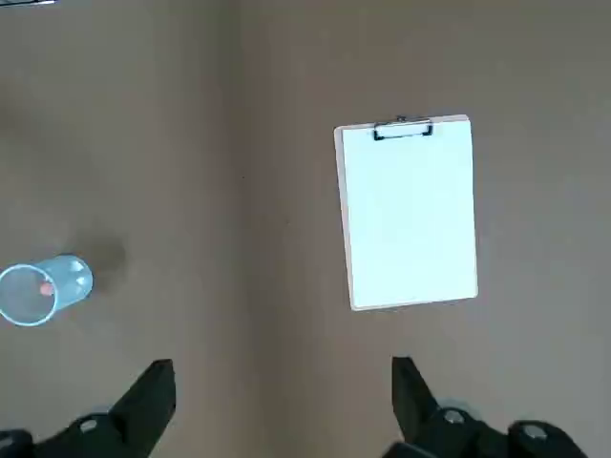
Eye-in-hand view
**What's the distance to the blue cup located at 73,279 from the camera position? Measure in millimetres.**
Roughly 565 mm from the viewpoint.

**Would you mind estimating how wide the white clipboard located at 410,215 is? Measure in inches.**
Around 8.7 in across.

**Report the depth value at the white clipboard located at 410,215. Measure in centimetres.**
60.9 cm.

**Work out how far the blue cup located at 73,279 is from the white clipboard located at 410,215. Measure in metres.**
Around 0.543 m, point to point.

